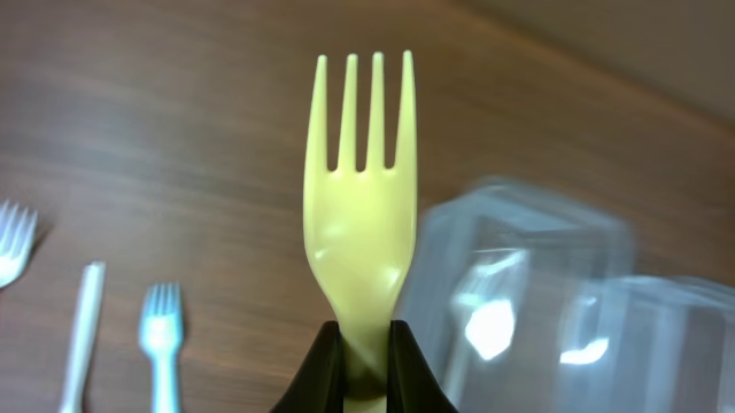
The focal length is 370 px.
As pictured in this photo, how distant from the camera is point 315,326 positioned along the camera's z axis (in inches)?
12.19

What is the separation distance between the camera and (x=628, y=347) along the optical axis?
0.380 m

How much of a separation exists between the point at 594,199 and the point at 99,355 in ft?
1.514

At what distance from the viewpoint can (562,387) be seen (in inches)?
14.13

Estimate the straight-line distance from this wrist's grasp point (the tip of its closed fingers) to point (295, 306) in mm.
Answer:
225

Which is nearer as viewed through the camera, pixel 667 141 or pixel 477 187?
pixel 477 187

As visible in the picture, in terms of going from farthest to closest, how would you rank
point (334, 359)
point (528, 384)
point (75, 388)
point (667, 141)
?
point (667, 141) → point (528, 384) → point (75, 388) → point (334, 359)

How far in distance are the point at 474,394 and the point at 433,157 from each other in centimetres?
21.9

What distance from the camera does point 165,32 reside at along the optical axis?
299mm

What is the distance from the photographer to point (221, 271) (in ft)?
0.971

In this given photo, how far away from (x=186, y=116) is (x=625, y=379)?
1.590ft

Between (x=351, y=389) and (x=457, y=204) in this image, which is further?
(x=457, y=204)

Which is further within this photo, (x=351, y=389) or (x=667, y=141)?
(x=667, y=141)

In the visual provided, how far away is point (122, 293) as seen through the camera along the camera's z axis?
0.915ft

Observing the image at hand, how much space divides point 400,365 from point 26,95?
349 mm

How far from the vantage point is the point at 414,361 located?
0.070 metres

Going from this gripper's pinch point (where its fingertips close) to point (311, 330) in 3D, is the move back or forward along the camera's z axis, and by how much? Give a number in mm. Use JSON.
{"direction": "forward", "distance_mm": 214}

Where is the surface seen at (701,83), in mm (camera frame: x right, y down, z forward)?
(352, -132, 390)

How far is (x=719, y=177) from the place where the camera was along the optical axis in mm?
425

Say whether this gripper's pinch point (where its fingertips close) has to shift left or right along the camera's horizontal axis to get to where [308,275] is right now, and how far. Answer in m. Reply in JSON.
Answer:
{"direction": "left", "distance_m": 0.049}

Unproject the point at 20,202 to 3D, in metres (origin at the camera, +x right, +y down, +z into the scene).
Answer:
(-0.253, -0.004, 0.268)

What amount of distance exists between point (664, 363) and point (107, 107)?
0.577 metres

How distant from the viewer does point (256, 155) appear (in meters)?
0.308

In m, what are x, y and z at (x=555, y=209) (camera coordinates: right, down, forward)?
(0.186, 0.002, 0.371)

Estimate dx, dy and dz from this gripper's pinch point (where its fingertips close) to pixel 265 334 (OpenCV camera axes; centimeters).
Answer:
(-8.2, 6.9, 20.5)

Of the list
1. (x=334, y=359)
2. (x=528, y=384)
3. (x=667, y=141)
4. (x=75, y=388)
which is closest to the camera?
(x=334, y=359)

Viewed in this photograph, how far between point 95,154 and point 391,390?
0.306 meters
